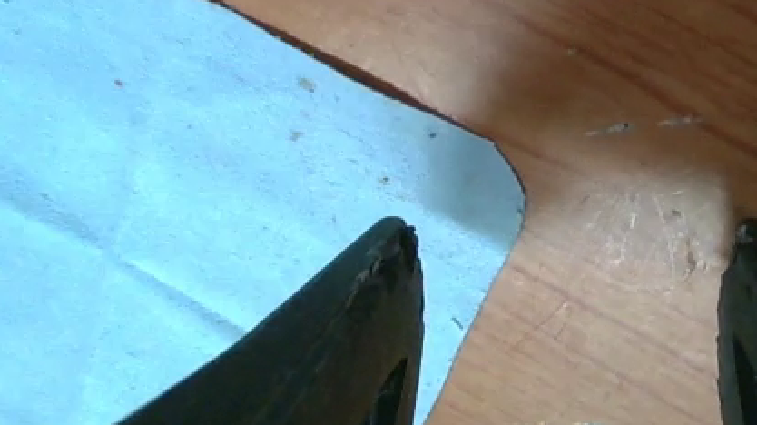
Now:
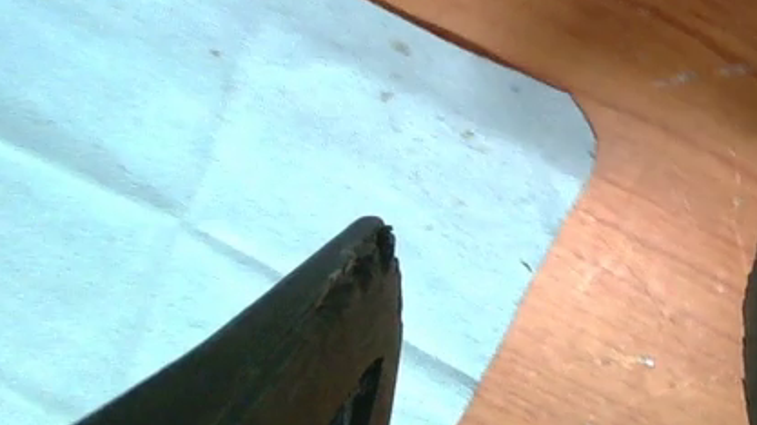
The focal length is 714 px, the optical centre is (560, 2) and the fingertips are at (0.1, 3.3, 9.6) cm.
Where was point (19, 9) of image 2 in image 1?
out of view
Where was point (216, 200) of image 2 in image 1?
[139, 233]
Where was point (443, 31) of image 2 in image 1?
[350, 68]
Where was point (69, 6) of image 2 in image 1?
out of view
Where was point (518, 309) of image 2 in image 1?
[453, 365]
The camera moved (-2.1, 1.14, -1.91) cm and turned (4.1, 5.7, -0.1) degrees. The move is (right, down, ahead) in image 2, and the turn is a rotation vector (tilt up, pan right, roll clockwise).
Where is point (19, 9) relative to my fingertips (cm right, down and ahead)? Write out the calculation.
Match in image 1: out of view, so can't triangulate
Depth by eye ≈ 12.5 cm
Right of the camera = (x − centre x) × depth ÷ focal length = (19 − 560) × 12.5 ÷ 714 = -9.5 cm
Down from the camera = (y − centre y) × depth ÷ focal length = (9 − 2) × 12.5 ÷ 714 = 0.1 cm
Offset = (right, down, depth) − fingertips = (-9.5, 0.1, 12.5) − (0.1, 3.3, 9.6) = (-9.6, -3.2, 2.9) cm
Is that point where the fingertips would close? no
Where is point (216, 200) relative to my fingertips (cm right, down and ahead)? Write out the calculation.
Match in image 1: (139, 233)
Lens distortion: small
Corrected for the turn = (139, 233) rotated by (-4.1, -5.7, 0.1) degrees = (23, 308)
Parallax in x = 23 − 216 = -193 px
Pixels from centre = 23 − 560 = -537 px
Depth = (focal length × move right − pixels from centre × move ahead) ÷ parallax = (714 × (-2.1) − (-537) × (-1.91)) ÷ (-193) = (-1499.4 − 1025.67) ÷ (-193) = -2525.07 ÷ (-193) = 13.1 cm
Right of the camera = (x − centre x) × depth ÷ focal length = (216 − 560) × 13.1 ÷ 714 = -6.3 cm
Down from the camera = (y − centre y) × depth ÷ focal length = (200 − 2) × 13.1 ÷ 714 = 3.6 cm
Offset = (right, down, depth) − fingertips = (-6.3, 3.6, 13.1) − (0.1, 3.3, 9.6) = (-6.4, 0.3, 3.5) cm
Is that point where the fingertips would close? no
